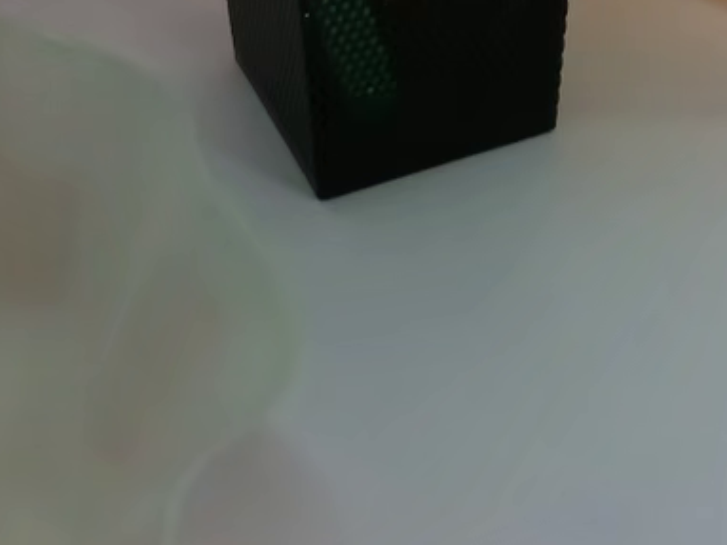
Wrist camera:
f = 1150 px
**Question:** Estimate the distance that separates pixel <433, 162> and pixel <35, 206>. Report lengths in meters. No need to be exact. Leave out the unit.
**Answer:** 0.10

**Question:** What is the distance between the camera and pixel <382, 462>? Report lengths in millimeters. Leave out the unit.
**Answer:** 240

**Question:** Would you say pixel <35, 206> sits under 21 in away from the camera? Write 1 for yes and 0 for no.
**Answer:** 1

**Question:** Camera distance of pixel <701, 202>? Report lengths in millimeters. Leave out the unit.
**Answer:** 289

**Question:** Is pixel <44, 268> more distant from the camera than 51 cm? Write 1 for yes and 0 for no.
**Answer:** 0

